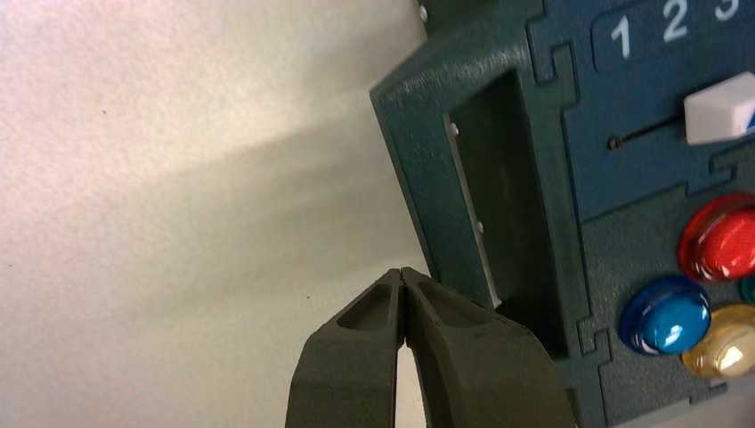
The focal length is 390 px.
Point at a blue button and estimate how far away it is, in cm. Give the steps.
Location: (664, 323)
Edges: (662, 278), (666, 353)
Span in pixels = √((666 − 662)² + (353 − 278)²) = 75 px
True span ≈ 2.8 cm
Depth = focal length × true span ÷ span in pixels = 390 × 2.8 ÷ 75 = 14.6 cm
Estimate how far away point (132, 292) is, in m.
0.204
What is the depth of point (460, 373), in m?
0.073
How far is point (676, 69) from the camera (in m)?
0.116
